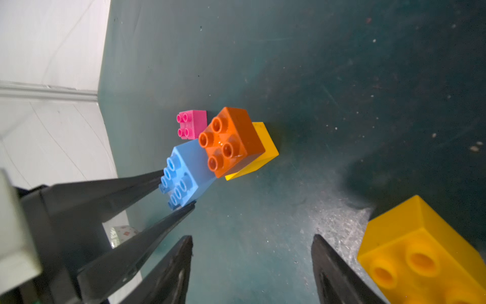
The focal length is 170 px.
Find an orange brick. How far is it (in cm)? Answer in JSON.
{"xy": [230, 140], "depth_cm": 10.3}
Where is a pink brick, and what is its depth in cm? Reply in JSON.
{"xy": [193, 119], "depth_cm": 19.8}
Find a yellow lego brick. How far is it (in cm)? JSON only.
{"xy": [422, 264], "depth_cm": 6.6}
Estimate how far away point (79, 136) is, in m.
0.616
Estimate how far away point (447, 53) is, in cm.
8.2
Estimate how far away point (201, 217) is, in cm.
24.2
